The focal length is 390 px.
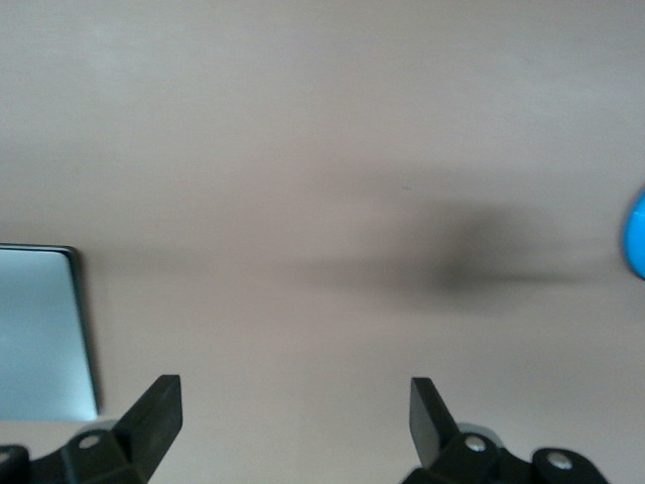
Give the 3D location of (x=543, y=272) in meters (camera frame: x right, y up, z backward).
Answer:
(0.238, -0.032, -0.421)

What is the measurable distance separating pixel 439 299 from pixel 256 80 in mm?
290

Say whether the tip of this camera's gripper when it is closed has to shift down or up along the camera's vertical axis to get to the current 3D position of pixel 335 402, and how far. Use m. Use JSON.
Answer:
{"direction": "down", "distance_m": 0.130}

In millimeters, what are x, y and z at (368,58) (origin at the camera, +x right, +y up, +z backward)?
(38, 163, -344)

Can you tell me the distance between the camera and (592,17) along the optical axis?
1.120ft

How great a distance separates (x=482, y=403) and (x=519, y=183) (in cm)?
27.2

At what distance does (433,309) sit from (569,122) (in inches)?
8.97

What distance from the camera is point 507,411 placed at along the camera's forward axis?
0.48 m

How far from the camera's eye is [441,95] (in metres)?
0.36

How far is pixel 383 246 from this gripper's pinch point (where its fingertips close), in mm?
255

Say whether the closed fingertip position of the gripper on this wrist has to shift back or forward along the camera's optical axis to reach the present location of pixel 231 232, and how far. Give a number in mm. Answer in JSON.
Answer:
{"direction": "forward", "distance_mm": 225}

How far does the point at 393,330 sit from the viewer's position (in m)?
0.43

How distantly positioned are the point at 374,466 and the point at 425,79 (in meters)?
0.46

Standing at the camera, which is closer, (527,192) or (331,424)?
(527,192)

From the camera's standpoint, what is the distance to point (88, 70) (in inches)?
13.21

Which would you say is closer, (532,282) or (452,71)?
(452,71)

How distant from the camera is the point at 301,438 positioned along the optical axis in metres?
0.48

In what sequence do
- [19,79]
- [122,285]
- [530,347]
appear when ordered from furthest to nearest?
[530,347]
[122,285]
[19,79]

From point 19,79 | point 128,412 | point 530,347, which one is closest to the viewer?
point 128,412

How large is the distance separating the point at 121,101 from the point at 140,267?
16.0cm

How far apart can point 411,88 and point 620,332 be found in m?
0.37

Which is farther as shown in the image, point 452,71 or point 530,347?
point 530,347

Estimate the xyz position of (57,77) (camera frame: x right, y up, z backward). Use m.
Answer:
(-0.232, 0.145, -0.336)

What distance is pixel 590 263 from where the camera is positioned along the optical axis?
0.42 metres

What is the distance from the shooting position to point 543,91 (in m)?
0.36

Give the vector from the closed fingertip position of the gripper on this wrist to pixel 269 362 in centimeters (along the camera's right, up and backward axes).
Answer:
(-5.2, -7.5, -27.7)

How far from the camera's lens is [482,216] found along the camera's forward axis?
15.62 inches
